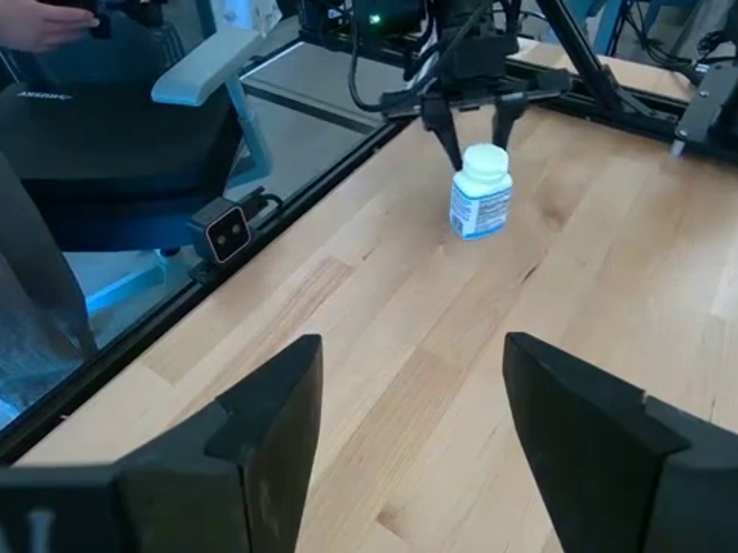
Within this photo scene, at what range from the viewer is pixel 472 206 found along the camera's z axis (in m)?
0.461

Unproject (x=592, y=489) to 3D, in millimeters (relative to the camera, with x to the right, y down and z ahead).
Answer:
(34, 33, 76)

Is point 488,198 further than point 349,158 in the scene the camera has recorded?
No

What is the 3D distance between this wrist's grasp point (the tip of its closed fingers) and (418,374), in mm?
287

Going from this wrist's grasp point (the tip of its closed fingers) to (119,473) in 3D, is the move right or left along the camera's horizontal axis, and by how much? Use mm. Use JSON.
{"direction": "left", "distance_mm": 29}

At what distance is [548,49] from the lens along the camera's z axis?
0.741 m

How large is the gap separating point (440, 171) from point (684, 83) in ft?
1.301

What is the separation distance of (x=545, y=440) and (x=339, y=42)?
2.673 ft

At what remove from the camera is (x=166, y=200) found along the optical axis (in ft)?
3.211

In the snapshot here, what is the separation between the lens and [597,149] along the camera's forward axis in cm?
59.2

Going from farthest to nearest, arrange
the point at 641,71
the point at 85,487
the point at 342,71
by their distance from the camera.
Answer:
the point at 342,71 > the point at 641,71 > the point at 85,487

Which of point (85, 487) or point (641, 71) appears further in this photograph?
point (641, 71)

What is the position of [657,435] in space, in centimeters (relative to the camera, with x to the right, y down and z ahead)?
(3.7, 2.1, 6.3)

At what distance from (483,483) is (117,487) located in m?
0.332

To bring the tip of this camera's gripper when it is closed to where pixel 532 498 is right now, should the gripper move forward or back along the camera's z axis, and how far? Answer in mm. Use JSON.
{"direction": "forward", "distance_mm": 212}

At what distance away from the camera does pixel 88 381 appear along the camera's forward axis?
0.394 metres

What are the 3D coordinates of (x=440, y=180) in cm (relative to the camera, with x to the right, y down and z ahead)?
(8.1, -10.8, 56.0)

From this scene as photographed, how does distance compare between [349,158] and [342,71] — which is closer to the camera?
[349,158]

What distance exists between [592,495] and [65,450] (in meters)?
0.386

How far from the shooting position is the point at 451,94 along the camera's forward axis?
1.532 ft

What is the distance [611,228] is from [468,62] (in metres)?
0.218

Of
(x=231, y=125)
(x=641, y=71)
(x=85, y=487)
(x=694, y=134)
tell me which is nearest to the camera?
(x=85, y=487)

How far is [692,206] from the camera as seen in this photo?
1.689 ft

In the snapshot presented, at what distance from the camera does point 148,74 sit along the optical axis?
117.2cm

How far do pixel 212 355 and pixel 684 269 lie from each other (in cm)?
42.8

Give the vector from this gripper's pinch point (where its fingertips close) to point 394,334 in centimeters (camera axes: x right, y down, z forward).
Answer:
(1.0, 3.0, 30.6)

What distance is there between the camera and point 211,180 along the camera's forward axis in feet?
3.214
